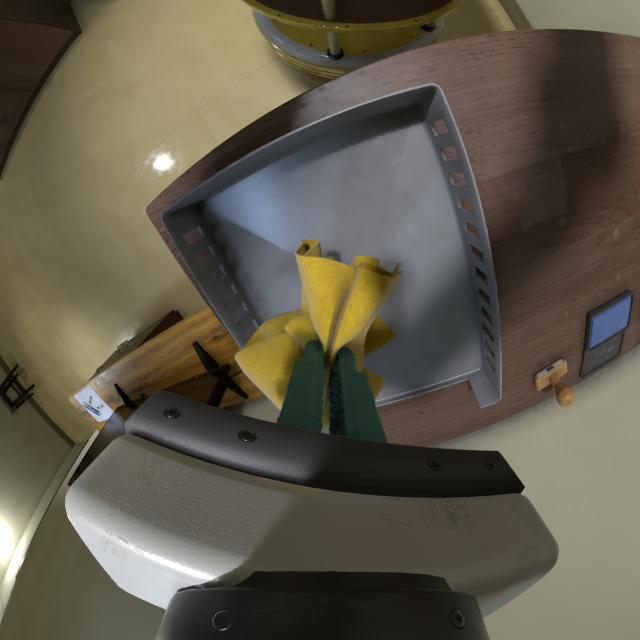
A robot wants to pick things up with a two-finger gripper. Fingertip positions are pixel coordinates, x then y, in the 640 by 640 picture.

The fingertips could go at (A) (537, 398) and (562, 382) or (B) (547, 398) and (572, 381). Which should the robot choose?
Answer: B

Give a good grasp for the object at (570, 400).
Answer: [[548, 394], [570, 384]]

